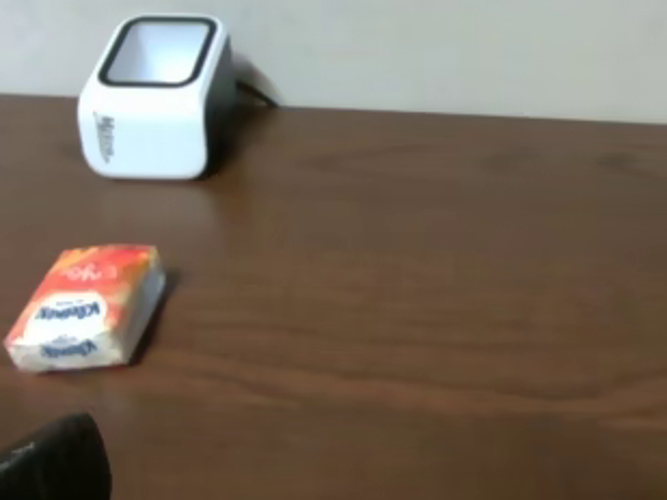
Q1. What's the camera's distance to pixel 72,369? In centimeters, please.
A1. 36.5 centimeters

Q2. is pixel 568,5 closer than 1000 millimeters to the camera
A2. yes

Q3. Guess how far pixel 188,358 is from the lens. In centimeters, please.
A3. 36.4 centimeters

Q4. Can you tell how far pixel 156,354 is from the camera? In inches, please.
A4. 14.5 inches

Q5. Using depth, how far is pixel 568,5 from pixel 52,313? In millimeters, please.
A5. 422 millimeters

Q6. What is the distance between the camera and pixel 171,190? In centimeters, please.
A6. 51.3 centimeters

